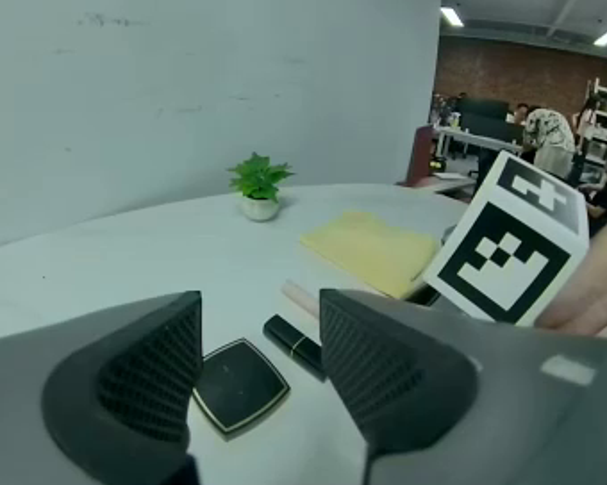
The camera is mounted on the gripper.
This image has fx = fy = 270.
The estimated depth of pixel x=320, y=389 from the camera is 23 centimetres.
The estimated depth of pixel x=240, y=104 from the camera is 49 centimetres.
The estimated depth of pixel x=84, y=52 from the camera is 24 centimetres.
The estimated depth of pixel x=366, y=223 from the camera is 45 centimetres.
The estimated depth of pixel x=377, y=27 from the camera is 77 centimetres.
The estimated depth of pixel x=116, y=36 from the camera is 25 centimetres.
